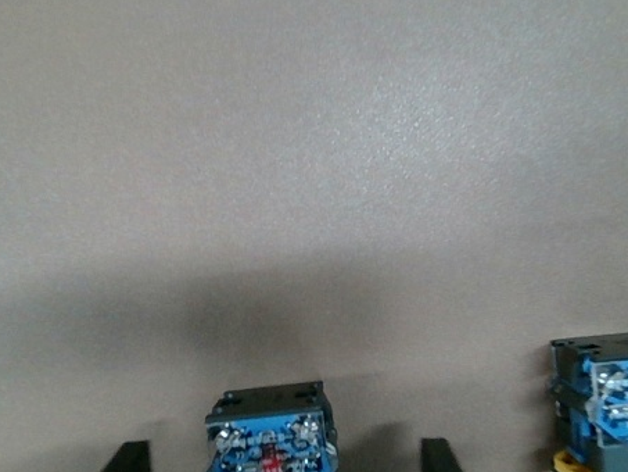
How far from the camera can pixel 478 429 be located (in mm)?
166

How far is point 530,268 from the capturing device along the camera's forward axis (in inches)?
6.45

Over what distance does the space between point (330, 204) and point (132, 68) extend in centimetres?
7.3

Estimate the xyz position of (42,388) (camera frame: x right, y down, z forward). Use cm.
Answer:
(-8.7, 4.8, 16.9)

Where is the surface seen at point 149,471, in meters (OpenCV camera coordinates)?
(-0.047, 0.066, 0.148)

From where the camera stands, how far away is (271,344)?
16.7 cm

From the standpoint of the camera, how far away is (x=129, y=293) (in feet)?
0.549

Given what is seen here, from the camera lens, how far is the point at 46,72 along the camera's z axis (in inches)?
6.52

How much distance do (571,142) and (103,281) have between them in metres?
0.150

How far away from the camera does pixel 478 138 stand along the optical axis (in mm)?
163

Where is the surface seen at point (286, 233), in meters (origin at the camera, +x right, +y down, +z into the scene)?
(-0.008, -0.001, 0.165)

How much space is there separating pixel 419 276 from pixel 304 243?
0.121ft

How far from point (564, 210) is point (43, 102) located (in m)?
0.163

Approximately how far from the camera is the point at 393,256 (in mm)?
165

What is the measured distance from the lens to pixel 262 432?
0.143 meters

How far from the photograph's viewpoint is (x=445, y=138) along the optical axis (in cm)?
16.3

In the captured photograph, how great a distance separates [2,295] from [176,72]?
8.9cm

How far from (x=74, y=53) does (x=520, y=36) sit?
0.442 feet
